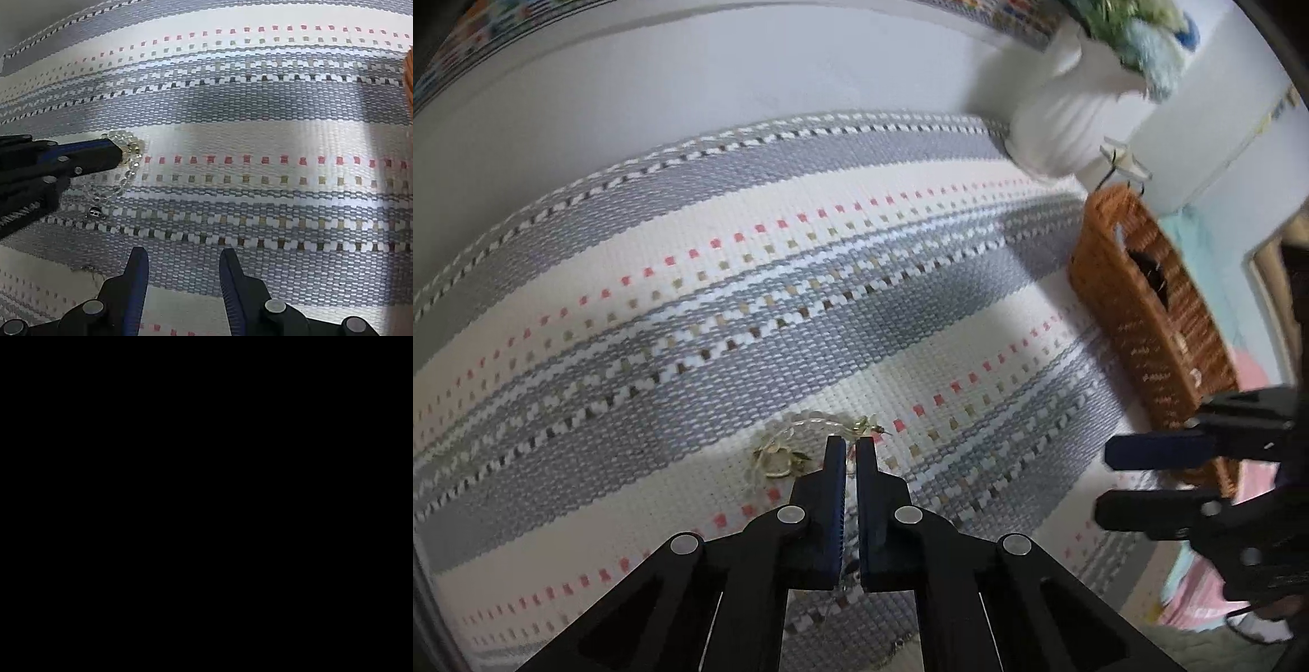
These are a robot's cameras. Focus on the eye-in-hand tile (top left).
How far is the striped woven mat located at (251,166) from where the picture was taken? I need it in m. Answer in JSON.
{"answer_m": 0.184}
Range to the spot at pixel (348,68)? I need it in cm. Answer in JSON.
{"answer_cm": 18.5}
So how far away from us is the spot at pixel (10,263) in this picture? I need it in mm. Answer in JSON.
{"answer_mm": 223}
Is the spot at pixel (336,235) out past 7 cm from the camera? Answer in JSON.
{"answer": true}
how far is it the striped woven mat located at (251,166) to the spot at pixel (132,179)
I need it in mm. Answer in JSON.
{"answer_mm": 92}
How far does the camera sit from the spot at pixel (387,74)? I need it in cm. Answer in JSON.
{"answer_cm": 17.5}
